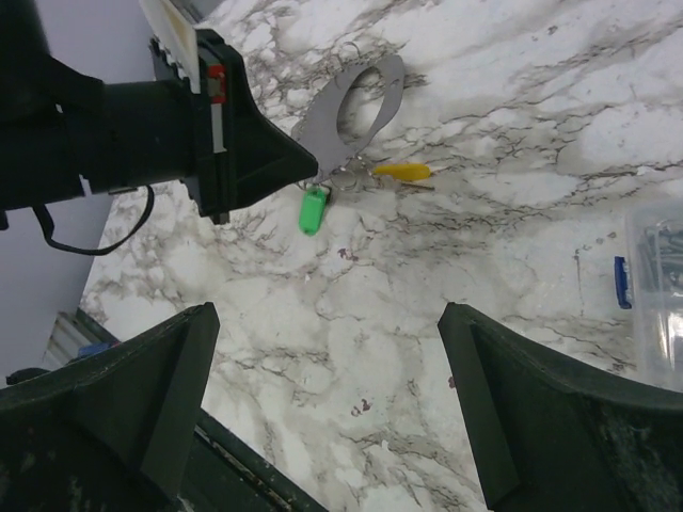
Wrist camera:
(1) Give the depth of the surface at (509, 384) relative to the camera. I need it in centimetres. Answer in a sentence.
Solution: In this image, the depth of the surface at (509, 384) is roughly 9.1 cm.
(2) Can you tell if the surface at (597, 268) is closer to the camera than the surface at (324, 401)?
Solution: Yes
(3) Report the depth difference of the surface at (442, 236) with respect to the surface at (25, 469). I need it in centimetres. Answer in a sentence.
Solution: The depth of the surface at (442, 236) minus the depth of the surface at (25, 469) comes out to 27.3 cm.
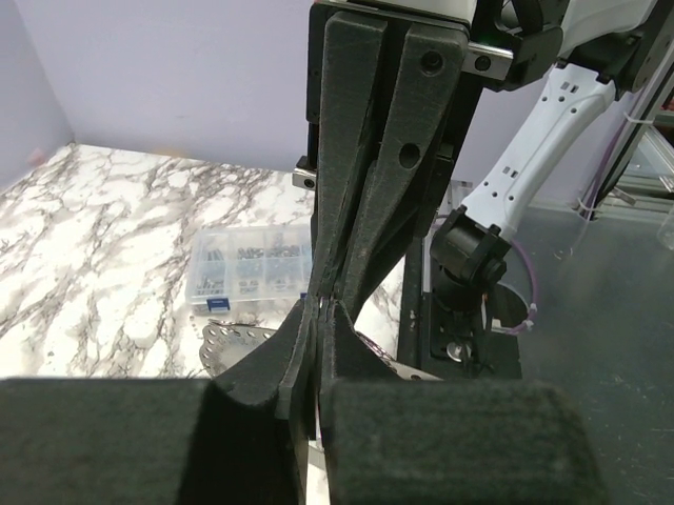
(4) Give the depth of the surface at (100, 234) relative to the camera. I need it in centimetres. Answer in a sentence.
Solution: In this image, the depth of the surface at (100, 234) is roughly 65.6 cm.
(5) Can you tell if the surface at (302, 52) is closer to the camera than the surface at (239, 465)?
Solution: No
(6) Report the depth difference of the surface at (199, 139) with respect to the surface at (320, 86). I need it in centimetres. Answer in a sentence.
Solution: The depth of the surface at (199, 139) minus the depth of the surface at (320, 86) comes out to 66.0 cm.
